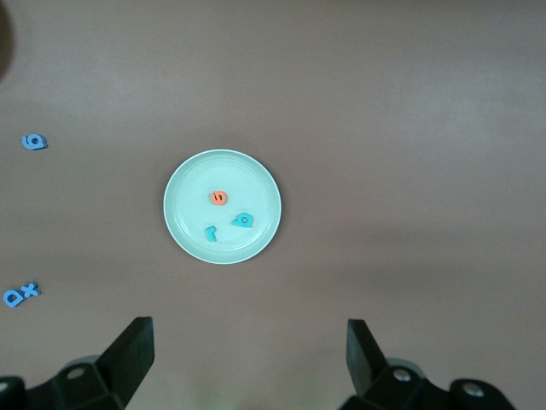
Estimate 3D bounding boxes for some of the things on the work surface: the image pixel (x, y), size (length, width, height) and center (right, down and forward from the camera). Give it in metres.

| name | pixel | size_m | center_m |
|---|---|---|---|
| turquoise plate | [221, 206] | [0.194, 0.193, 0.020] | [-0.086, 0.005, 0.575] |

